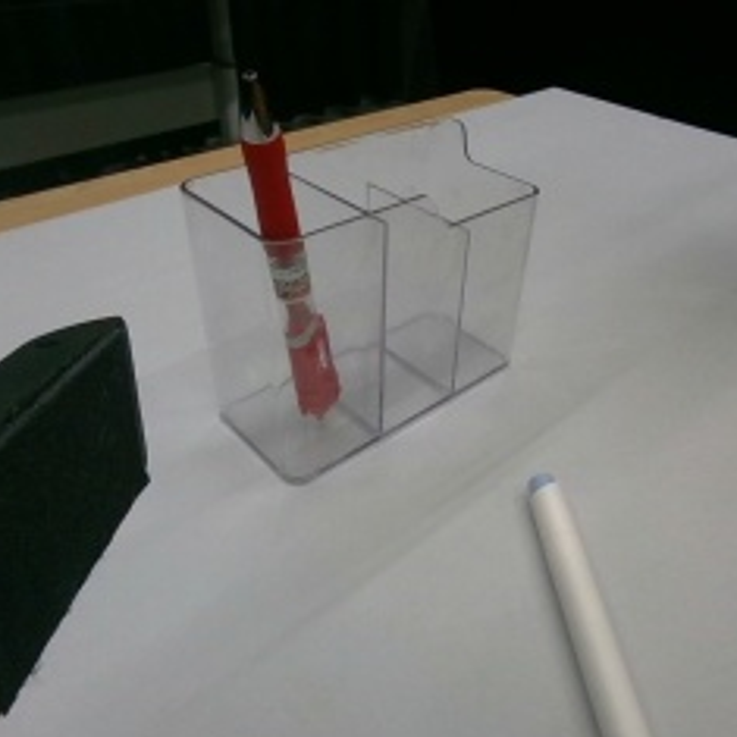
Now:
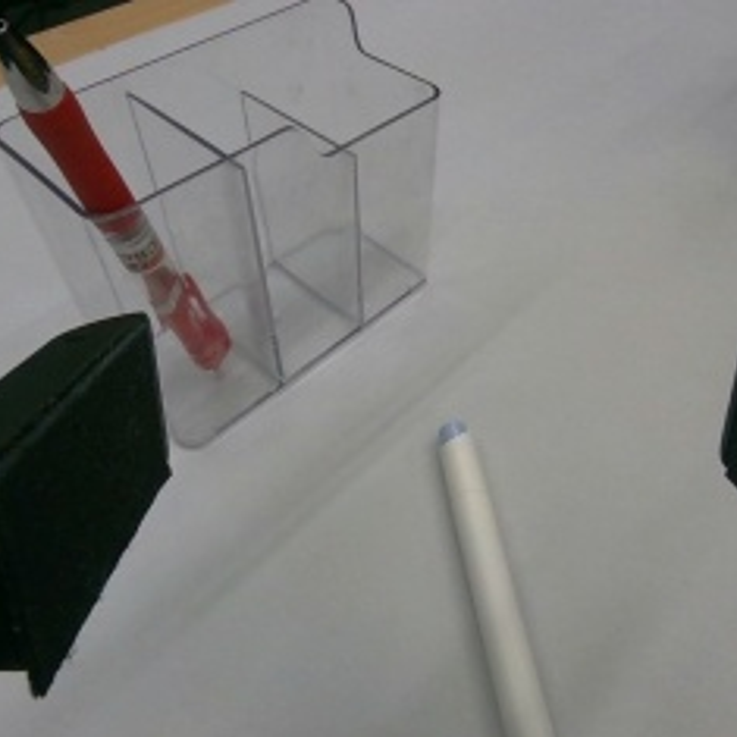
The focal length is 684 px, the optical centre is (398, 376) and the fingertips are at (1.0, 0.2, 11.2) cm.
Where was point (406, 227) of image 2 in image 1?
[499, 310]
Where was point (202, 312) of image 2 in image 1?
[324, 355]
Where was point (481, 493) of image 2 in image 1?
[573, 535]
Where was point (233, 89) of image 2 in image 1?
[363, 181]
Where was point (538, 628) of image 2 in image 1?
[633, 663]
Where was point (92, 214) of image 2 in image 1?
[266, 239]
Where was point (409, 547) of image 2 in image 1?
[501, 583]
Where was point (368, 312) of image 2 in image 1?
[458, 383]
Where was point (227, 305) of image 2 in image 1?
[341, 363]
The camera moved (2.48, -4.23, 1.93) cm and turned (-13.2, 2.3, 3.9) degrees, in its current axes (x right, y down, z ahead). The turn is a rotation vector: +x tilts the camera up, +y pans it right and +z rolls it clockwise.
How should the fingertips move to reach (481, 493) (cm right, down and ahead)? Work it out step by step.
In image 1: (573, 535)
Lens distortion: small
Corrected for the turn = (573, 535) rotated by (13.2, -2.3, -3.9) degrees = (545, 363)
Disparity in y = 363 − 493 = -130 px
Pixels from centre = 363 − 376 = -13 px
Depth = (focal length × move down − pixels from centre × move ahead) / disparity = (684 × (-4.23) − (-13) × 1.93) / (-130) = (-2893.32 − (-25.09)) / (-130) = -2868.23 / (-130) = 22.1 cm
Right of the camera = (x − centre x) × depth / focal length = (481 − 398) × 22.1 / 684 = 2.7 cm
Down from the camera = (y − centre y) × depth / focal length = (493 − 376) × 22.1 / 684 = 3.8 cm
From the fingertips = (right, down, depth) − fingertips = (2.7, 3.8, 22.1) − (1.0, 0.2, 11.2) = (1.7, 3.6, 10.9) cm
Between the fingers? no
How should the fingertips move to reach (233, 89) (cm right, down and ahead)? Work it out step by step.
In image 1: (363, 181)
Lens distortion: small
Corrected for the turn = (363, 181) rotated by (13.2, -2.3, -3.9) degrees = (310, -2)
Disparity in y = -2 − 89 = -91 px
Pixels from centre = -2 − 376 = -378 px
Depth = (focal length × move down − pixels from centre × move ahead) / disparity = (684 × (-4.23) − (-378) × 1.93) / (-91) = (-2893.32 − (-729.54)) / (-91) = -2163.78 / (-91) = 23.8 cm
Right of the camera = (x − centre x) × depth / focal length = (233 − 398) × 23.8 / 684 = -5.7 cm
Down from the camera = (y − centre y) × depth / focal length = (89 − 376) × 23.8 / 684 = -10.0 cm
From the fingertips = (right, down, depth) − fingertips = (-5.7, -10.0, 23.8) − (1.0, 0.2, 11.2) = (-6.7, -10.2, 12.6) cm
Between the fingers? no
